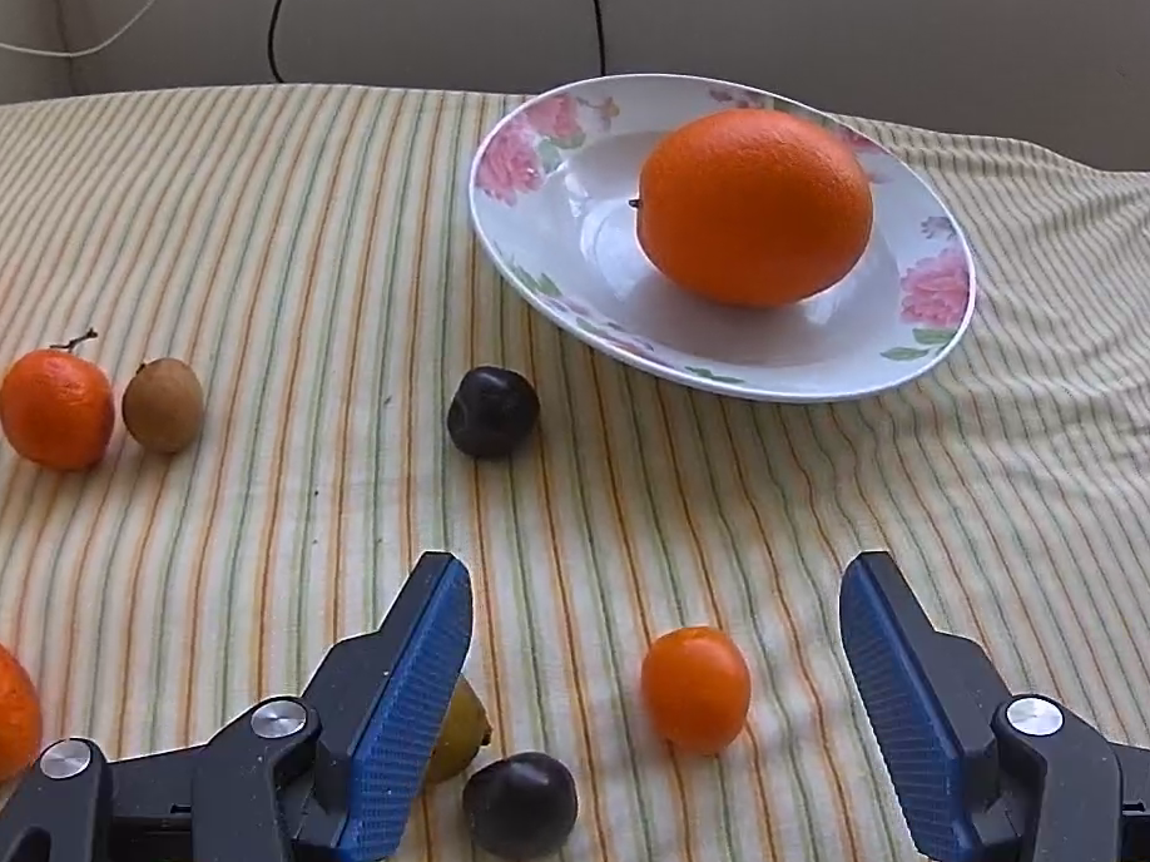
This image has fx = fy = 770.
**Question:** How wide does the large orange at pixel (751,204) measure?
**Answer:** roughly 7.4 cm

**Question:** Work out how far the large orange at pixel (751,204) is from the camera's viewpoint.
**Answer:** roughly 22.4 cm

